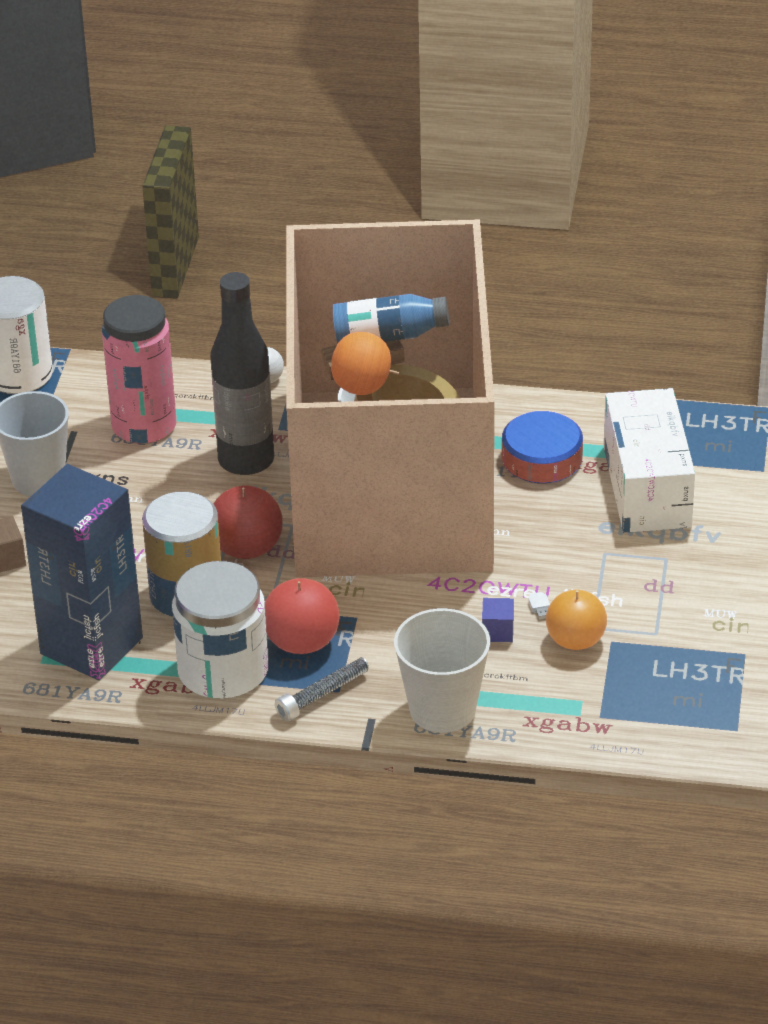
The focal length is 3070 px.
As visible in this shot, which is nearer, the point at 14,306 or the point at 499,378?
the point at 14,306

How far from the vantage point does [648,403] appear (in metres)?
3.175

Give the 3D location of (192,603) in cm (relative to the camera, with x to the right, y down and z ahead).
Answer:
(-18.2, 8.7, 290.7)

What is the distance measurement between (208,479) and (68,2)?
67.88 inches

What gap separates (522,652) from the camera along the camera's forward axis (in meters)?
3.005

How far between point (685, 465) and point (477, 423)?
0.835 ft

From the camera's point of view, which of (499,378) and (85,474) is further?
(499,378)

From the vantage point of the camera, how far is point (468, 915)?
3.703 metres

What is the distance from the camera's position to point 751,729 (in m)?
2.919

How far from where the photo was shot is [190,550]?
2988mm

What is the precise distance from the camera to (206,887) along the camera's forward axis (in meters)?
3.745

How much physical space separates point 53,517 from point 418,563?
40.7 cm

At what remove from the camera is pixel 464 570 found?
10.148ft

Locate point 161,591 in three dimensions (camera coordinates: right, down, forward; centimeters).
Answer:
(-22.0, 7.9, 303.1)

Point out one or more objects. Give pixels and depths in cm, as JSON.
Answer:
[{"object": "bottle", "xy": [241, 384], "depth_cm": 313.6}, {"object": "bolt", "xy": [318, 689], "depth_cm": 294.7}]

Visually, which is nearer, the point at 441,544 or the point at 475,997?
the point at 441,544

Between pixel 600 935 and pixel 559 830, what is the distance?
6.96 inches

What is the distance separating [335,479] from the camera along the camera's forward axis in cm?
301.0
